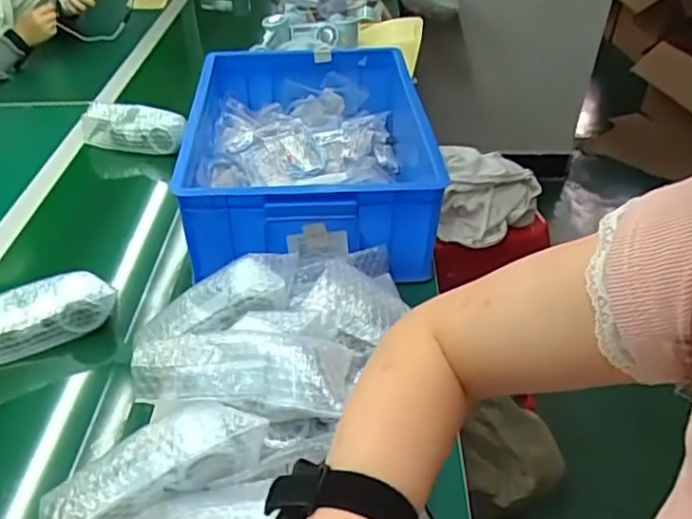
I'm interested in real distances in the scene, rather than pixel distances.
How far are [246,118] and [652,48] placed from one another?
2181 millimetres

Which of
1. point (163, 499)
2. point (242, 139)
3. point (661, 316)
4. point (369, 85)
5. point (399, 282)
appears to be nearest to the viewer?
point (661, 316)

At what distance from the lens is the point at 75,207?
3.992ft

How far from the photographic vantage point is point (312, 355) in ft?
1.88

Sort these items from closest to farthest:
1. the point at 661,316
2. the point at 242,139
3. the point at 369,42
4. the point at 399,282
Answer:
the point at 661,316
the point at 399,282
the point at 242,139
the point at 369,42

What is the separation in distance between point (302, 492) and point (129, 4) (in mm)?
1663

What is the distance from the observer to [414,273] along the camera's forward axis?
2.769 feet

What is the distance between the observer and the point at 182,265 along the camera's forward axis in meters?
0.89

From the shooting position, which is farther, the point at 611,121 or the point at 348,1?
the point at 611,121

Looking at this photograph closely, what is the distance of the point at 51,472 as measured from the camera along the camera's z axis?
821 millimetres

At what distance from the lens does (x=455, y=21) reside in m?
1.56

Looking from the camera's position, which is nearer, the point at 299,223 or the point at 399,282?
the point at 299,223

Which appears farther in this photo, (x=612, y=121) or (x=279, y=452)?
(x=612, y=121)

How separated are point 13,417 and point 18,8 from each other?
1236 mm

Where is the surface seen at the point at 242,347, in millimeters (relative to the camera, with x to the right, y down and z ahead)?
(-98, 83, 577)

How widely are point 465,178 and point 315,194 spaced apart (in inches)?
21.43

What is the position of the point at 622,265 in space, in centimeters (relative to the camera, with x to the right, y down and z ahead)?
(11.7, 0.3, 26.9)

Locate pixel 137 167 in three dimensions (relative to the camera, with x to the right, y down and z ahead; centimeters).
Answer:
(-39.6, -17.4, 114.9)

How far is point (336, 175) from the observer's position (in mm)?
927

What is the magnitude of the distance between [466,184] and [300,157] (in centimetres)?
39.7

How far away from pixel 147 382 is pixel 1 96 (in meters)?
1.13

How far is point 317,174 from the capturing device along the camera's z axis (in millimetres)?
931

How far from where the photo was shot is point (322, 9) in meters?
1.37
